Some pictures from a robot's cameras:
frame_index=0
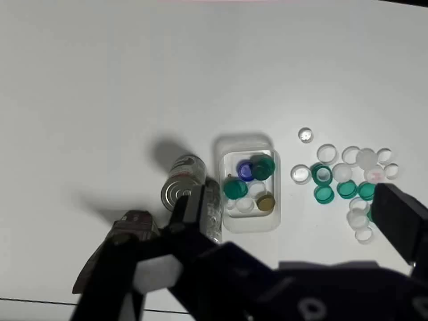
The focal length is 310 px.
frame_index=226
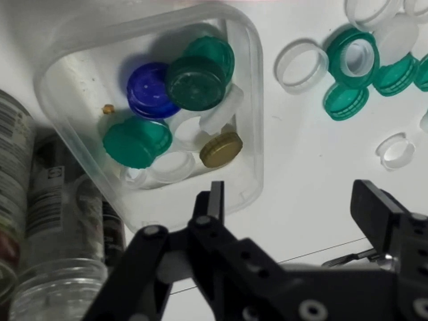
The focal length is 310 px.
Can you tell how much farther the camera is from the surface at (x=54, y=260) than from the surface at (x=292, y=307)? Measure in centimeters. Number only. 9.2
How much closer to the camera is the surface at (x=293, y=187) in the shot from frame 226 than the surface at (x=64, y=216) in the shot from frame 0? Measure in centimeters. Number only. 30.6
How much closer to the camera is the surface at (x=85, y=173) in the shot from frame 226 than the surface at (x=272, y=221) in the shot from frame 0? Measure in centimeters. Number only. 45.3
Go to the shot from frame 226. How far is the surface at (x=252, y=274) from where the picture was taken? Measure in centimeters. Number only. 8.3
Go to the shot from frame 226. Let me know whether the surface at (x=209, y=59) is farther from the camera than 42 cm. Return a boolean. False
